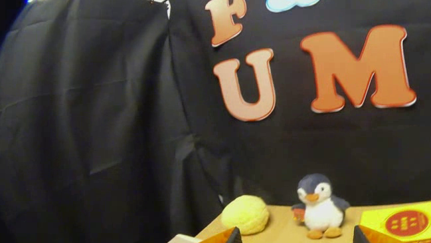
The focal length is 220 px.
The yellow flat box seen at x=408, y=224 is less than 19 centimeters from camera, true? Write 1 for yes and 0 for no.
0
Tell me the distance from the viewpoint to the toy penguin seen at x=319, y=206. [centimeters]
about 52.7 centimeters
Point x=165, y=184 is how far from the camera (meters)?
about 1.103 meters
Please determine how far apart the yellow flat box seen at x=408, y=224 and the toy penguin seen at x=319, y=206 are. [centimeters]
about 27.0 centimeters
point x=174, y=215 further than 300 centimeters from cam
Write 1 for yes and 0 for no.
0
